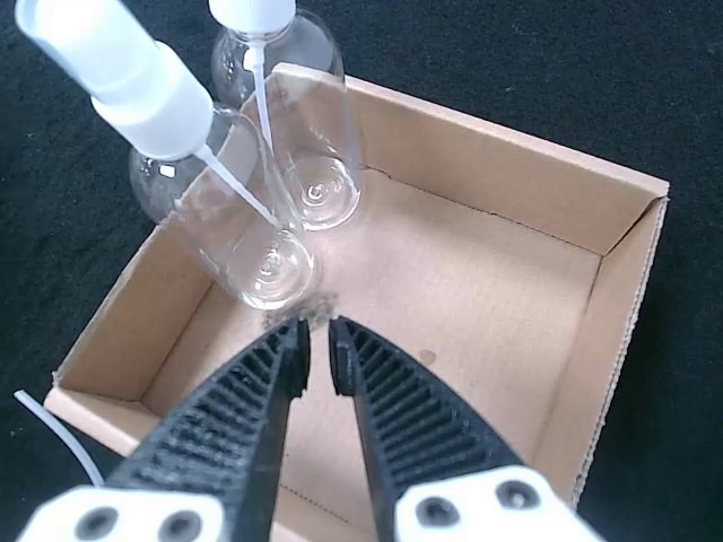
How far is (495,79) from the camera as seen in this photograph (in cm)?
24.9

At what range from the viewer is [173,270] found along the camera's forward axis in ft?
0.649

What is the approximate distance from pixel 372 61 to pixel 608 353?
182mm

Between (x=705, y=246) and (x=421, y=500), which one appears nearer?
(x=421, y=500)

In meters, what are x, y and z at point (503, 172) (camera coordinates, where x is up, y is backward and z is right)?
(0.035, -0.191, 0.056)

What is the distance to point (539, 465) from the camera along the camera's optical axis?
17.5 cm

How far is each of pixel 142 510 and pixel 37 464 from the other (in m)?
0.172

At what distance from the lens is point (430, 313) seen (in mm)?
209

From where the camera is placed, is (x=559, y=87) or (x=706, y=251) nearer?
(x=706, y=251)

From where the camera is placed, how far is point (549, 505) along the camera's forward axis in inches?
2.96

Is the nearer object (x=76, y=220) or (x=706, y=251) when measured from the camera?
(x=706, y=251)

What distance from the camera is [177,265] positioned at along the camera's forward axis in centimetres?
19.9

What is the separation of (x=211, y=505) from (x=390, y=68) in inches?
9.16

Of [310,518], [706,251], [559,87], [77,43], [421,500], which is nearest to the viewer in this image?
[421,500]

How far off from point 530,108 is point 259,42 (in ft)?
0.473

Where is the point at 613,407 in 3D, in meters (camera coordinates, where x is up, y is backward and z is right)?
(-0.052, -0.190, 0.096)

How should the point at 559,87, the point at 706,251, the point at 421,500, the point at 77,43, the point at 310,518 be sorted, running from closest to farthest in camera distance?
the point at 421,500 < the point at 77,43 < the point at 310,518 < the point at 706,251 < the point at 559,87

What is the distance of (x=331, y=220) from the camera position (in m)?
0.229

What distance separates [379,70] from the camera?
0.261m

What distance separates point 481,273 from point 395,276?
0.116ft

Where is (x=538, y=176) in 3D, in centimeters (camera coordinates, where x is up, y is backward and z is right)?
(3.2, -18.4, 6.6)

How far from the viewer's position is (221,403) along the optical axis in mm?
99

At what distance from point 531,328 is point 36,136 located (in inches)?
10.44
